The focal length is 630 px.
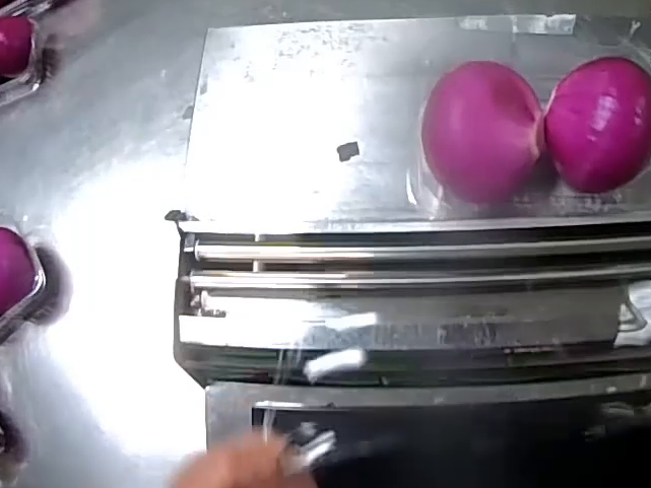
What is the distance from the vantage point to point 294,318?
1.526 feet

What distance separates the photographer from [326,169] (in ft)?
1.548

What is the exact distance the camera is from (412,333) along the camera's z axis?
0.434m

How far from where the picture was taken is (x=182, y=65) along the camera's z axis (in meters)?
0.722

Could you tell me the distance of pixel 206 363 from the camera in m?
0.477

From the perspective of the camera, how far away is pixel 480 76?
38.7 cm

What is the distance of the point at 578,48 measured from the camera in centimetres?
46.1

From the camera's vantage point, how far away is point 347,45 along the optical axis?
0.491m

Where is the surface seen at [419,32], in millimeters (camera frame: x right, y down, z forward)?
(73, -171, 481)

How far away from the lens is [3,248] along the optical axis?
0.647 m

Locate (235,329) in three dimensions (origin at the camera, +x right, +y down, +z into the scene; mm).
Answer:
(-69, 65, 467)
